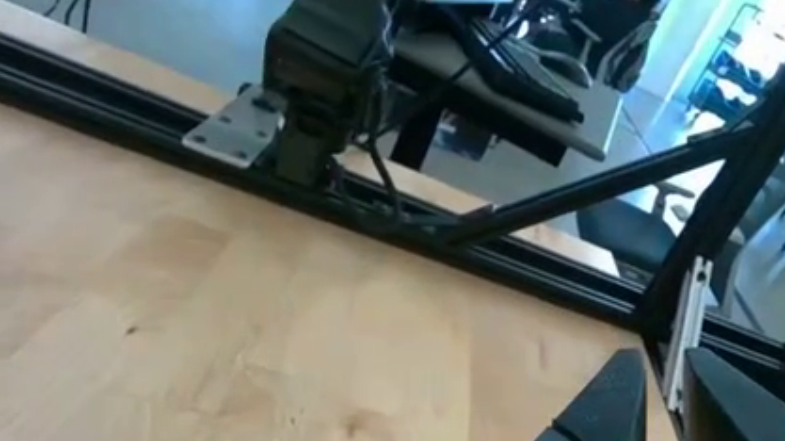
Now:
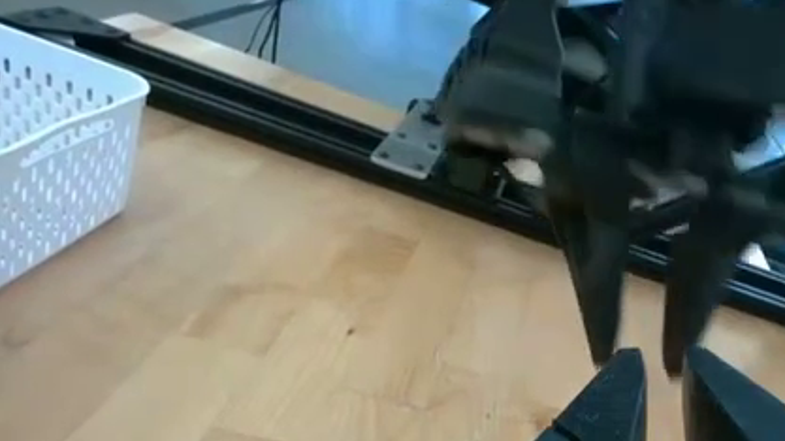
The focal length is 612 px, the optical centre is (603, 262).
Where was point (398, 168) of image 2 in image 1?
[215, 154]
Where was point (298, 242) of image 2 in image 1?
[76, 228]
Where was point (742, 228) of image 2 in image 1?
moved
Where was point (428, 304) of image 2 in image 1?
[235, 301]
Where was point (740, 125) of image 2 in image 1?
moved
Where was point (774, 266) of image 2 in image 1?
[622, 272]
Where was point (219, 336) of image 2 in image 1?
out of view
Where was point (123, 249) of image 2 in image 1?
out of view
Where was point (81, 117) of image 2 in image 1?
out of view
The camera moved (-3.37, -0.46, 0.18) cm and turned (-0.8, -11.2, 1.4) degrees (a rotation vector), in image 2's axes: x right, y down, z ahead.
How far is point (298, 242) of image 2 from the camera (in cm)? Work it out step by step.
Same point in image 1: (76, 228)
Lens distortion: too large to triangulate
Depth by eye ≈ 43.0 cm
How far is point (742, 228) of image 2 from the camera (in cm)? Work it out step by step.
Same point in image 1: it moved, so can't triangulate
Depth by eye ≈ 24.6 cm
